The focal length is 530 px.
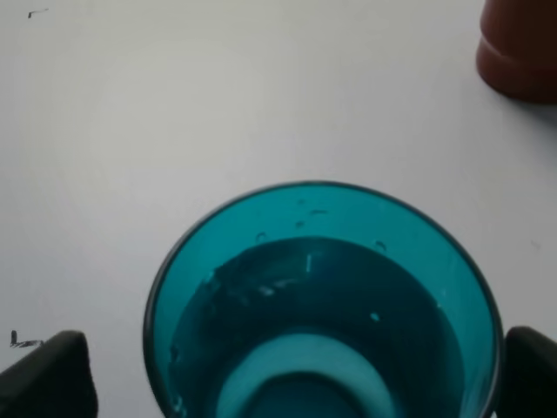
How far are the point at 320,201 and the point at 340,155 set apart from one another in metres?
0.14

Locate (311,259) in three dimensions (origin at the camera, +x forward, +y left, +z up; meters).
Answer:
(0.140, -0.008, -0.013)

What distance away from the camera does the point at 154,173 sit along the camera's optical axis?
25.9 cm

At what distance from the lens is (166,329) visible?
113mm

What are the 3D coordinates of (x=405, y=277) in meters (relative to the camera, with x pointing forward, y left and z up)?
(0.132, -0.031, -0.017)

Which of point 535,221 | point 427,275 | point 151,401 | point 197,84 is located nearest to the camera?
point 427,275

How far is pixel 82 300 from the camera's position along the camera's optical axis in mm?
214

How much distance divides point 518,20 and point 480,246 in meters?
0.12

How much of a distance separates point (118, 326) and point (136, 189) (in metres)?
0.07

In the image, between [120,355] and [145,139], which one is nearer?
[120,355]

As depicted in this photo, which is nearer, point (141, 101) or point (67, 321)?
point (67, 321)

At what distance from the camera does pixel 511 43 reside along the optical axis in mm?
280

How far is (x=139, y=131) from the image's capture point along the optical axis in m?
0.28

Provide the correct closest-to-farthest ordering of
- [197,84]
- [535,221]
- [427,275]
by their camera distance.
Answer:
[427,275] < [535,221] < [197,84]

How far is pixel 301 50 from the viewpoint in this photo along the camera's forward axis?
0.32 metres

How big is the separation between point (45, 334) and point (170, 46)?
7.57 inches

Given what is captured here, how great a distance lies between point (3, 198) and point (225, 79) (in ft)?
0.44

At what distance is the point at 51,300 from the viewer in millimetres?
214

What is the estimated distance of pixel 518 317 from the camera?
0.21 metres

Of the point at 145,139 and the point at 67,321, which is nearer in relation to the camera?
the point at 67,321

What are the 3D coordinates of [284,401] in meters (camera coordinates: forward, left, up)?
(0.157, -0.001, -0.056)

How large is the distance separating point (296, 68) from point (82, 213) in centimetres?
14.9

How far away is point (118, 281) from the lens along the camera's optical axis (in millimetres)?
220
